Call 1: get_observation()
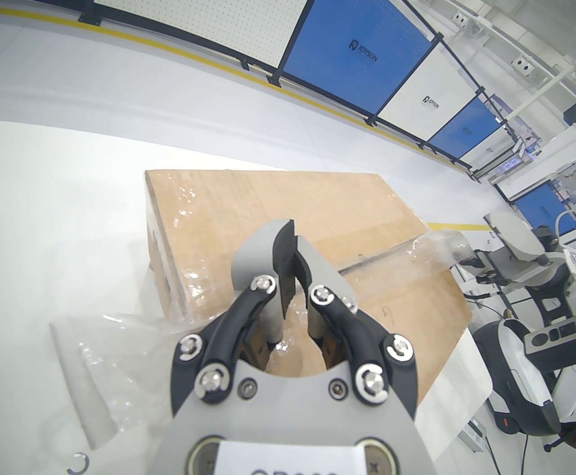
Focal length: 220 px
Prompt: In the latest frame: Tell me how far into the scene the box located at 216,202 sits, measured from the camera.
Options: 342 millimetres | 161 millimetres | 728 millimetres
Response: 161 millimetres

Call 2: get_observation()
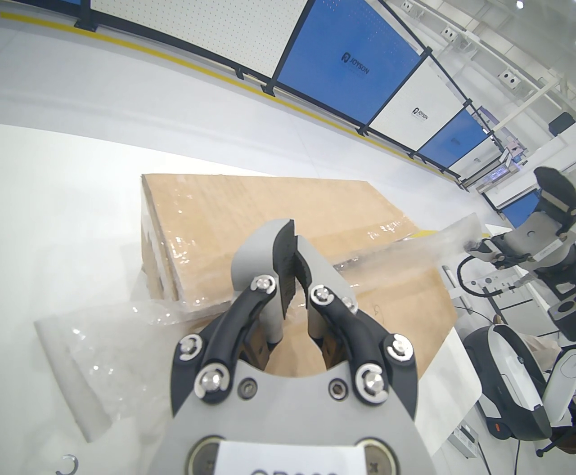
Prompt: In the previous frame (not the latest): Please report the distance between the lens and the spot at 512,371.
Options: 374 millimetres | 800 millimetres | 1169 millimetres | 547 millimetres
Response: 1169 millimetres

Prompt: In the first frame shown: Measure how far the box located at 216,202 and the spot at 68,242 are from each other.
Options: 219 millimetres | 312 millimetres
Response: 219 millimetres

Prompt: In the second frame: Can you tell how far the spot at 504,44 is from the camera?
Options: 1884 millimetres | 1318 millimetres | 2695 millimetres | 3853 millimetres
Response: 3853 millimetres

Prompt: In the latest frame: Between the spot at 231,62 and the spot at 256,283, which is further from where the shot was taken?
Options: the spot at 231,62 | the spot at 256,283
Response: the spot at 231,62

